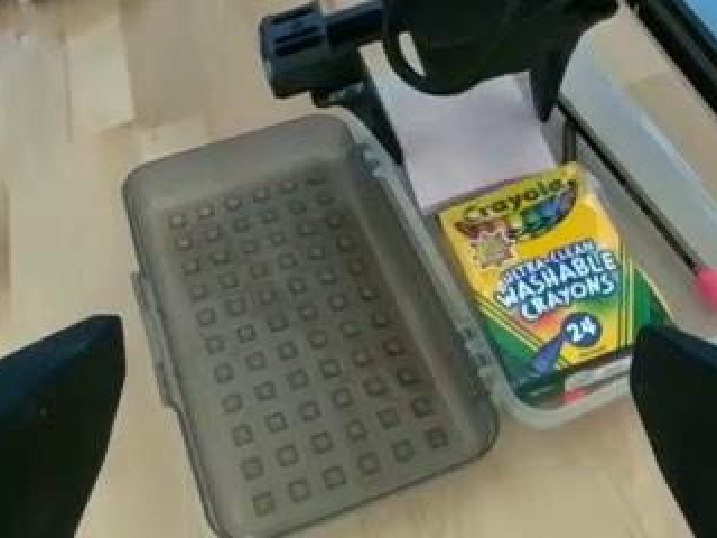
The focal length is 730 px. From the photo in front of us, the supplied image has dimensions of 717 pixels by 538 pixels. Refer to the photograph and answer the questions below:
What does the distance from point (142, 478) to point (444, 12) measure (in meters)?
0.262

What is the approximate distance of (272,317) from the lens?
0.382 m

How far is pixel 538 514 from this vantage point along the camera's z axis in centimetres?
32.9

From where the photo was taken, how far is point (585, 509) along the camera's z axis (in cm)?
32.7

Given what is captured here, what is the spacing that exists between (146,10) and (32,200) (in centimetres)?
18.2

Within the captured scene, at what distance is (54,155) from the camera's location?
0.480 metres

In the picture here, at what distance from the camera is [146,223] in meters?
0.410

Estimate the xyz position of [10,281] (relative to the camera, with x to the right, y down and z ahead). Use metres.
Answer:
(-0.215, 0.008, 0.433)

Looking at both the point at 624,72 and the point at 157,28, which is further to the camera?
the point at 157,28

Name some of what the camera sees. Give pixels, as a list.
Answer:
- clear plastic case (666, 270)

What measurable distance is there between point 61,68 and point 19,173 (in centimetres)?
9.7

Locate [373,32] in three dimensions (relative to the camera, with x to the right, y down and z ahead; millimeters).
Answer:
(6, -112, 340)

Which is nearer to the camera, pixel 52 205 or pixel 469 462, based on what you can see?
pixel 469 462

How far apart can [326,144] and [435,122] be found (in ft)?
0.227

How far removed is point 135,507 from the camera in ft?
1.164

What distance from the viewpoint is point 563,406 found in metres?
0.321

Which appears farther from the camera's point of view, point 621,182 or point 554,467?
point 621,182

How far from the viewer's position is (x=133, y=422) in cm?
37.7
